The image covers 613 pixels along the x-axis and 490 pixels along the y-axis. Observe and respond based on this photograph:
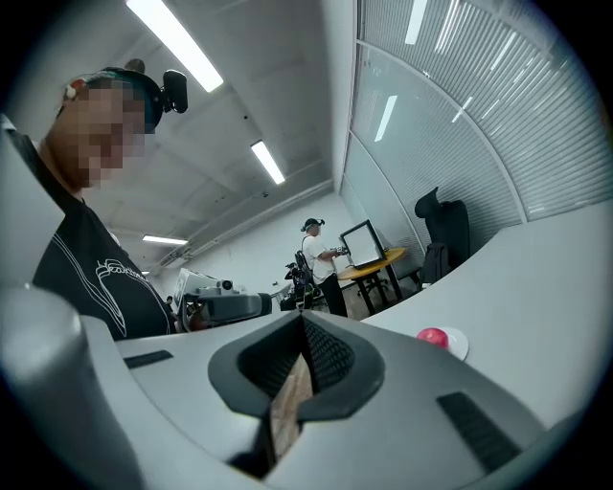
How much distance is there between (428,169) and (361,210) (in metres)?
1.989

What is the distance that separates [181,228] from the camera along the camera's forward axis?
4029 millimetres

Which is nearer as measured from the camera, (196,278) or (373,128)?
(196,278)

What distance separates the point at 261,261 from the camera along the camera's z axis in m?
4.290

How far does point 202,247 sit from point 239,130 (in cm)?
369.6

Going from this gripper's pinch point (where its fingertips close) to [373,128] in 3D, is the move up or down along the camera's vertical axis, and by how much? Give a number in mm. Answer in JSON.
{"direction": "up", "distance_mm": 1252}

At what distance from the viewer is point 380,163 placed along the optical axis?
1.448 m

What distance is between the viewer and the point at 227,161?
9.353ft

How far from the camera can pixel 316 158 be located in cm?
390.4

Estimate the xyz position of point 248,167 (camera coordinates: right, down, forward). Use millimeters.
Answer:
(-1442, -1876, 3311)

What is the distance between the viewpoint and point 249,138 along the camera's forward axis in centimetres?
255.7

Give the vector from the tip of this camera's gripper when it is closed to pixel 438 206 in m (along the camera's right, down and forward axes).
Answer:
(0.861, -0.281, 0.617)

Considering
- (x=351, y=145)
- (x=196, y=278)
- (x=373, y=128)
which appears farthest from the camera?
(x=351, y=145)

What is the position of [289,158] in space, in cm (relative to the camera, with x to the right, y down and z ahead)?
(-41.9, -224.1, 356.6)

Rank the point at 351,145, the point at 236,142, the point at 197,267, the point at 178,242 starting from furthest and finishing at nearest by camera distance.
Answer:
1. the point at 197,267
2. the point at 178,242
3. the point at 236,142
4. the point at 351,145

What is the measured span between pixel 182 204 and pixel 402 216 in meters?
4.917

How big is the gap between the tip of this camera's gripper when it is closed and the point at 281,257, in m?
4.178

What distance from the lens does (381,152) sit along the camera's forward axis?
1.322 metres

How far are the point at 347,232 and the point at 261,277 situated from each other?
3.328 m

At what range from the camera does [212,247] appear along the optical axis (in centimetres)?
469.4

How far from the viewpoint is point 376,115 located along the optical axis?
1.040 meters

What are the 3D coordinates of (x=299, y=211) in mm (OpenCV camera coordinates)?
(-183, -926, 4302)

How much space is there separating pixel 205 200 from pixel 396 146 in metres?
4.495

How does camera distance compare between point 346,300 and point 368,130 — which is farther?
point 346,300

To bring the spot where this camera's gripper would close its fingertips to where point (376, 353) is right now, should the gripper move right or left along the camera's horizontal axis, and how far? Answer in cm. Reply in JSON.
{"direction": "right", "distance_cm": 4.3}

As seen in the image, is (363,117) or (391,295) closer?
(363,117)

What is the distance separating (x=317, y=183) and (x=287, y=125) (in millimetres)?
2018
